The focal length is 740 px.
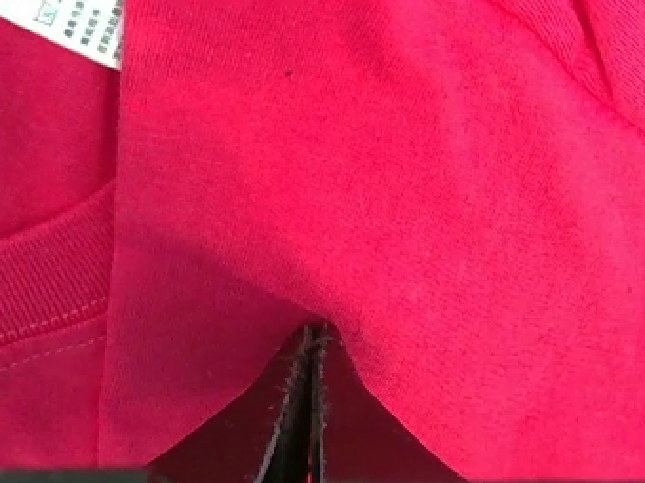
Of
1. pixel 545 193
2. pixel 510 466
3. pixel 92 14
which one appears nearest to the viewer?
pixel 92 14

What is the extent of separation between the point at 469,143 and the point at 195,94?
52mm

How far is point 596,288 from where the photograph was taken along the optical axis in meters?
0.157

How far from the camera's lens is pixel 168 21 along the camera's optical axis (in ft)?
0.415

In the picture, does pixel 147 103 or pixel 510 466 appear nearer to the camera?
pixel 147 103

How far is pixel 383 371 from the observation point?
0.154 meters

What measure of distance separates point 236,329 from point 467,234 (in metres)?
0.049

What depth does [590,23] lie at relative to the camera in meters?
0.140

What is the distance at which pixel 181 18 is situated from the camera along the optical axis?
0.417 ft

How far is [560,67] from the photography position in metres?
0.142

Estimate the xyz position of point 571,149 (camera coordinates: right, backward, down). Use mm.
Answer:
(50, -146, -18)

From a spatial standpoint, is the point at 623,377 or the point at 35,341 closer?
the point at 35,341

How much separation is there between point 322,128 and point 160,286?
4.2cm

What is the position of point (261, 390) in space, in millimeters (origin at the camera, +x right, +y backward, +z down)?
(-9, -112, 23)

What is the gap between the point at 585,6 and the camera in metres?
0.140

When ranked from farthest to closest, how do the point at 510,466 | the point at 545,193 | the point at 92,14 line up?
1. the point at 510,466
2. the point at 545,193
3. the point at 92,14

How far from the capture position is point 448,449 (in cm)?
16.4

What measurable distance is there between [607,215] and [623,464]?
0.217ft

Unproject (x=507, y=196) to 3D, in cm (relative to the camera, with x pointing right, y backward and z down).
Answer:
(3.7, -14.6, -0.9)

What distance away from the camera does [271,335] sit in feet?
0.491

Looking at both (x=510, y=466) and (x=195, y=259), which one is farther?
(x=510, y=466)

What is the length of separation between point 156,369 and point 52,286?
26 mm

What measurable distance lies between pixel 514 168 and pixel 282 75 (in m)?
0.049
